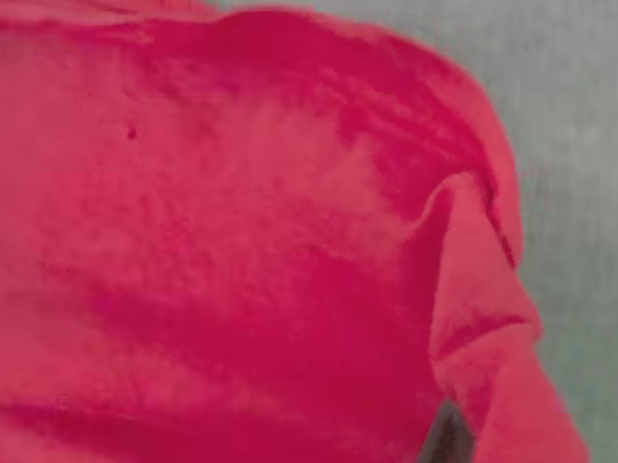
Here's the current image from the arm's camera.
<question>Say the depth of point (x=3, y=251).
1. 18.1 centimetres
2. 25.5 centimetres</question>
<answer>1</answer>
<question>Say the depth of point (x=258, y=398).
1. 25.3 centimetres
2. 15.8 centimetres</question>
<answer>2</answer>
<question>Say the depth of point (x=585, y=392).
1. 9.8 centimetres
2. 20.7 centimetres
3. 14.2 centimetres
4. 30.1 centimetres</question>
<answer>3</answer>
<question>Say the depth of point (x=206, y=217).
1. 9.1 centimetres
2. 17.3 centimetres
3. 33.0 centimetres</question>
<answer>2</answer>
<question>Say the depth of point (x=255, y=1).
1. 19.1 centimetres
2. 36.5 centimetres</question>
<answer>1</answer>
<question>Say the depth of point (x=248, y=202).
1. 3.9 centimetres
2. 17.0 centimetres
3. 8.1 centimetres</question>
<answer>2</answer>
